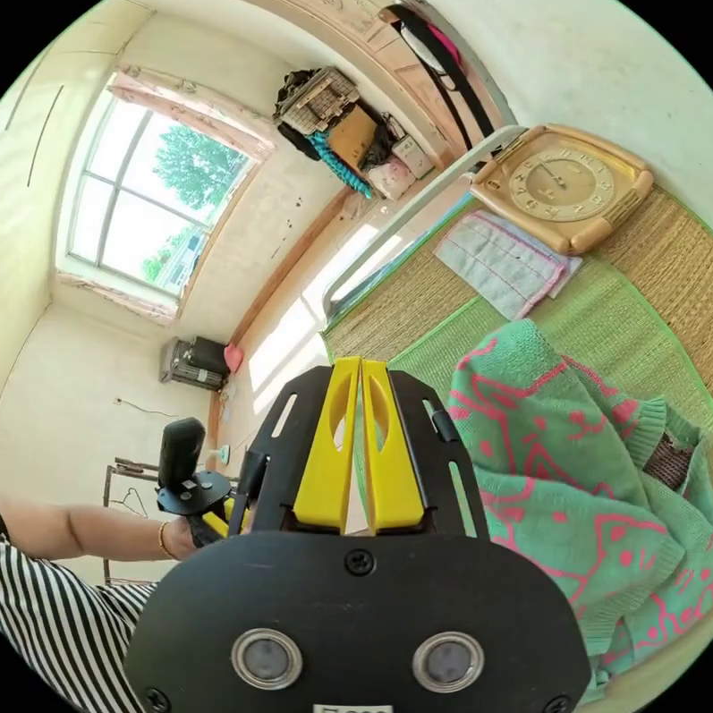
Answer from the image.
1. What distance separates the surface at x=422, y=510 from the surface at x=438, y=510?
0.004 m
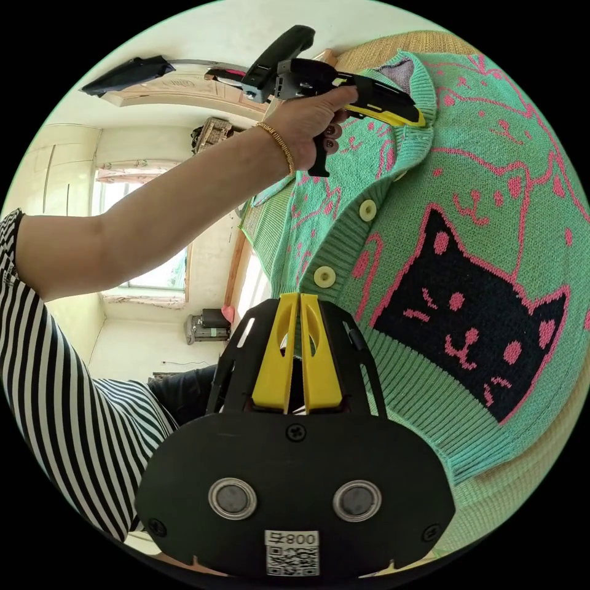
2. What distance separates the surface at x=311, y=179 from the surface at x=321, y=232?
0.166 m
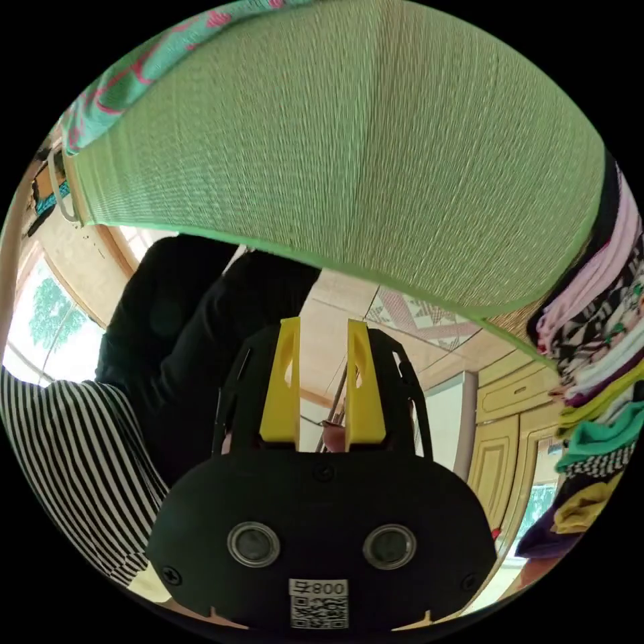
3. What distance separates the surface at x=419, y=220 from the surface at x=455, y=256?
0.046 m
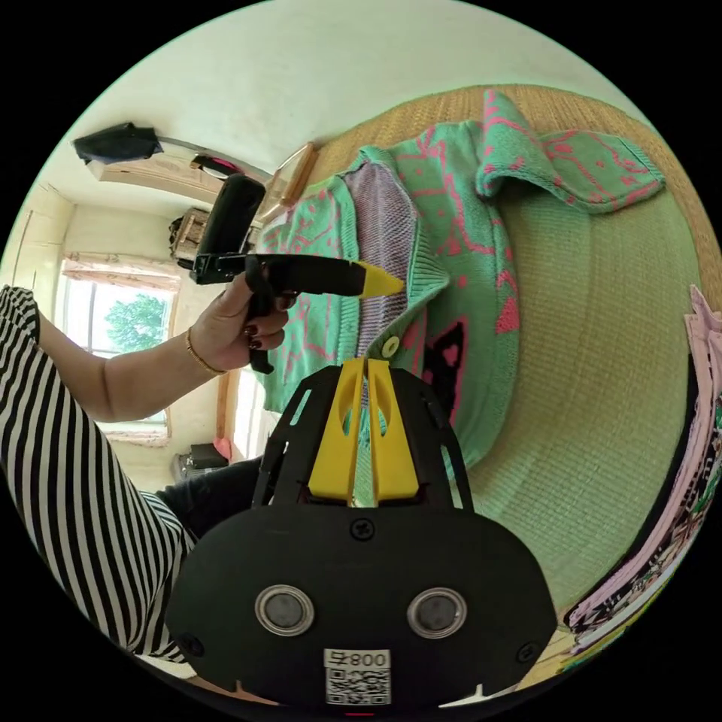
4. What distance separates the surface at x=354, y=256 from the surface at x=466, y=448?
0.430 m
